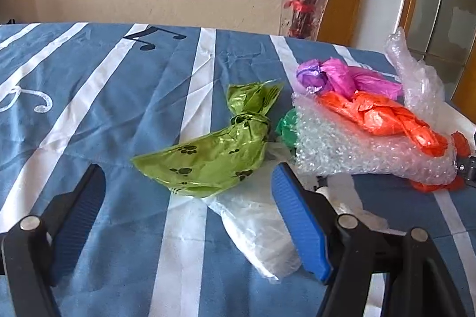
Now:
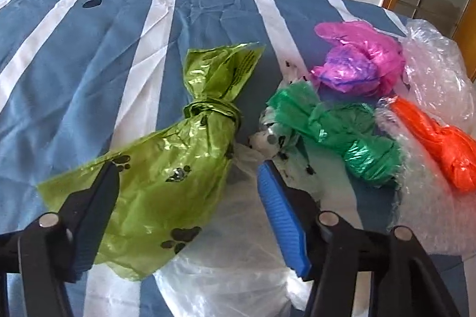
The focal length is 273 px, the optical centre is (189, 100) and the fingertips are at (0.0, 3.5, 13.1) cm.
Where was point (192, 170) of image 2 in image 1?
[241, 149]
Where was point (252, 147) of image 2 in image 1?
[278, 142]
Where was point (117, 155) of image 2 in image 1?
[187, 145]
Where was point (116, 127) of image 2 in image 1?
[182, 131]
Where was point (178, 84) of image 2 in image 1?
[223, 107]
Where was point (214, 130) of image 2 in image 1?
[254, 128]
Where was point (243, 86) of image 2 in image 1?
[270, 107]
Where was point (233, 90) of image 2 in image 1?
[263, 110]
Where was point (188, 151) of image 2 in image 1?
[237, 142]
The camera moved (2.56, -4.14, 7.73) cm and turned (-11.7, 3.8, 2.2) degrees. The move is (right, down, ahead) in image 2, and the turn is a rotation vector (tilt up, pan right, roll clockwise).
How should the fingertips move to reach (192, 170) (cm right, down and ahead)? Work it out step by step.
In image 1: (241, 149)
Lens distortion: small
Corrected for the turn = (241, 149) rotated by (11.7, -3.8, -2.2) degrees = (223, 91)
Shift in y = 91 - 170 = -79 px
Pixels from centre = 91 - 100 = -9 px
Depth = (focal length * move down - pixels from centre * move ahead) / shift = (273 * (-4.14) - (-9) * 7.73) / (-79) = (-1130.22 - (-69.57)) / (-79) = -1060.65 / (-79) = 13.4 cm
Right of the camera = (x - centre x) * depth / focal length = (192 - 189) * 13.4 / 273 = 0.1 cm
Down from the camera = (y - centre y) * depth / focal length = (170 - 100) * 13.4 / 273 = 3.4 cm
Offset = (right, down, depth) - fingertips = (0.1, 3.4, 13.4) - (0.0, 3.5, 13.1) = (0.1, -0.1, 0.3) cm
Is that point where the fingertips would close? yes
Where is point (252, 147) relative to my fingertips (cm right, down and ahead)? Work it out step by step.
In image 1: (278, 142)
Lens distortion: small
Corrected for the turn = (278, 142) rotated by (11.7, -3.8, -2.2) degrees = (258, 83)
Shift in y = 83 - 147 = -64 px
Pixels from centre = 83 - 100 = -17 px
Depth = (focal length * move down - pixels from centre * move ahead) / shift = (273 * (-4.14) - (-17) * 7.73) / (-64) = (-1130.22 - (-131.41)) / (-64) = -998.81 / (-64) = 15.6 cm
Right of the camera ~ 3.7 cm
Down from the camera ~ 2.8 cm
Offset = (right, down, depth) - fingertips = (3.7, 2.8, 15.6) - (0.0, 3.5, 13.1) = (3.7, -0.7, 2.5) cm
Is that point where the fingertips would close? no
